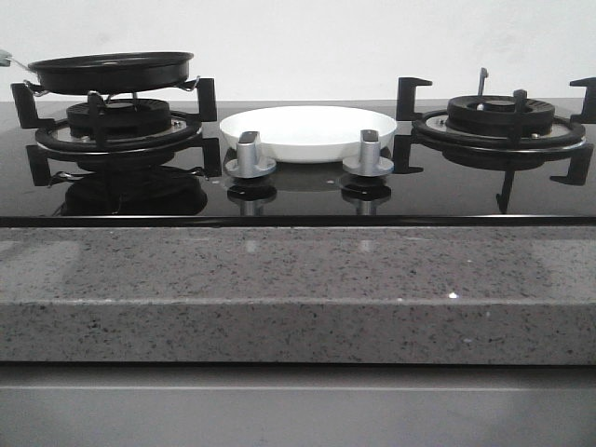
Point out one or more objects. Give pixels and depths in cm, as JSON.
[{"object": "white round plate", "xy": [280, 127], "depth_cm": 55.8}, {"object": "black frying pan", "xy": [130, 73], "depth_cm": 43.2}, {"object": "chrome wire pan stand", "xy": [36, 88], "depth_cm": 50.3}, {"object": "black glass gas cooktop", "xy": [250, 191], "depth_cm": 36.0}]
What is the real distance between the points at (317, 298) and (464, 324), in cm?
7.7
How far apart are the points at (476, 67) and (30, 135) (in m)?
0.788
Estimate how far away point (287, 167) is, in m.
0.413
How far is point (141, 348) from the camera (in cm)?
24.6
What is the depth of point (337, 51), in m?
0.756
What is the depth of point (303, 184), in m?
0.411
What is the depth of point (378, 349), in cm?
24.4
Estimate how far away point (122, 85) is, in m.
0.433
